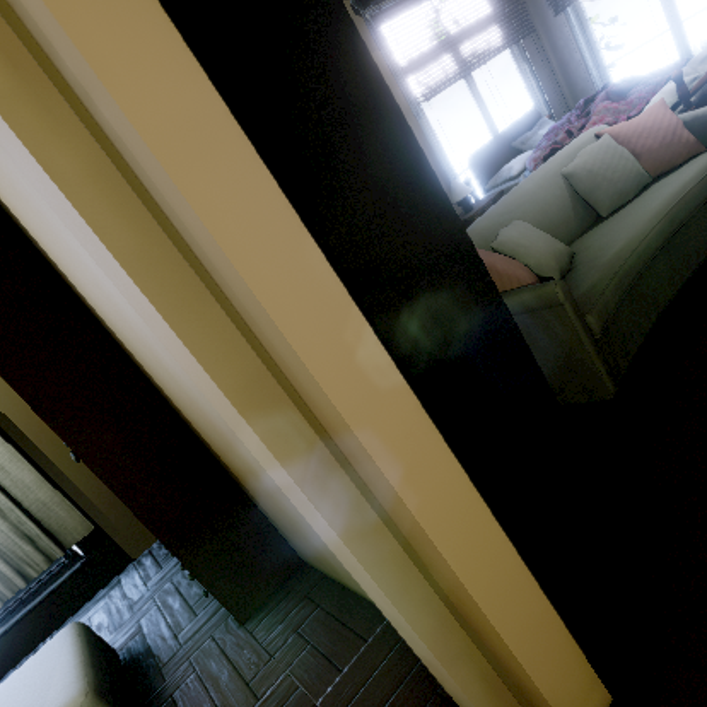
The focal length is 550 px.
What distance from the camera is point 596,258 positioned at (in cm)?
269

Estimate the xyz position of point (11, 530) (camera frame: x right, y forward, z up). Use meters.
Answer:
(-2.36, 3.78, -1.24)

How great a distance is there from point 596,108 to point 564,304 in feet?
12.6

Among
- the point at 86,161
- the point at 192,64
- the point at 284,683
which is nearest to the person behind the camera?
the point at 192,64

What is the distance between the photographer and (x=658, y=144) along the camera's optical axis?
3.17 meters

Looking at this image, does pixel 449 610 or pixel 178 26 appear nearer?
pixel 178 26

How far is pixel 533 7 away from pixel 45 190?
7.51 metres

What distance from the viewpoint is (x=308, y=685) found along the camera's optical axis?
1993 millimetres

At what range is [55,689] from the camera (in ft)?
7.59

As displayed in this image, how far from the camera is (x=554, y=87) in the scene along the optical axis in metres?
6.78

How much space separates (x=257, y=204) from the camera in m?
0.94

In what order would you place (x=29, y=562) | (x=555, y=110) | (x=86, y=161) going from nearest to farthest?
(x=86, y=161) < (x=29, y=562) < (x=555, y=110)

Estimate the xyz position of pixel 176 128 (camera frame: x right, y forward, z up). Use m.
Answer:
(-0.27, 0.89, 0.34)

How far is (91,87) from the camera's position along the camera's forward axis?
88 centimetres

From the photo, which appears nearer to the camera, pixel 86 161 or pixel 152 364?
pixel 86 161

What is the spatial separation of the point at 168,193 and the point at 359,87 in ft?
1.54

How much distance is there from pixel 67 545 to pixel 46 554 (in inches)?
5.3

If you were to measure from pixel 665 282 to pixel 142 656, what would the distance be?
3420 mm

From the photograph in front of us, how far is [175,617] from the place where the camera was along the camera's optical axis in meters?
3.08

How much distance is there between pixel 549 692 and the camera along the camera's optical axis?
1.20m

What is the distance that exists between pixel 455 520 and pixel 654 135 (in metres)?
3.02

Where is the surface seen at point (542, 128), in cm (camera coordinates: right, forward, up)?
(220, 651, 255)

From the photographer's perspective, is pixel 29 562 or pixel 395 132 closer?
pixel 395 132
